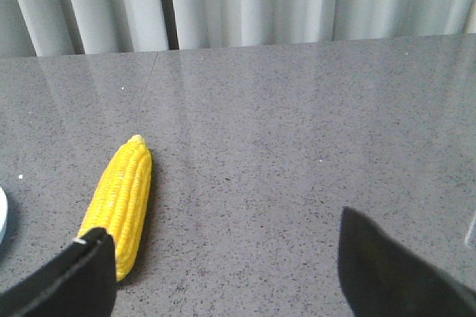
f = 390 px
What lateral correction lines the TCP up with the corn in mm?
left by 90
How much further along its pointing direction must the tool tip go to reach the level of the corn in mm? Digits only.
186
